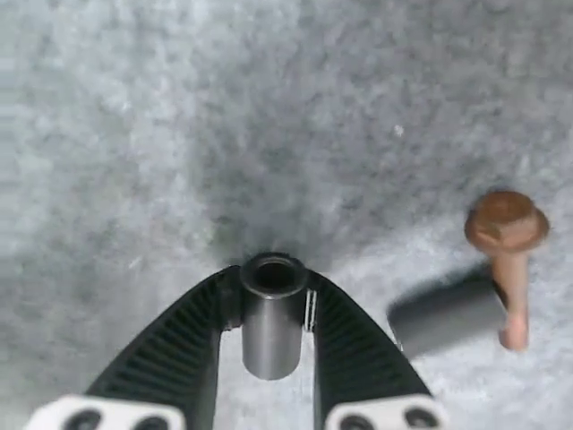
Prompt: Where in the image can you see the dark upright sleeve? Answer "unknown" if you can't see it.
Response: column 271, row 337

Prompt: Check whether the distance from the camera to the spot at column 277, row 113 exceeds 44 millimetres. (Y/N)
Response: Y

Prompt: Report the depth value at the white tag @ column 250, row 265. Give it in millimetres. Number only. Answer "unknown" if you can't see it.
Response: unknown

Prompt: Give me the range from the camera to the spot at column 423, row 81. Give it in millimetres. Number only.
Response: 98

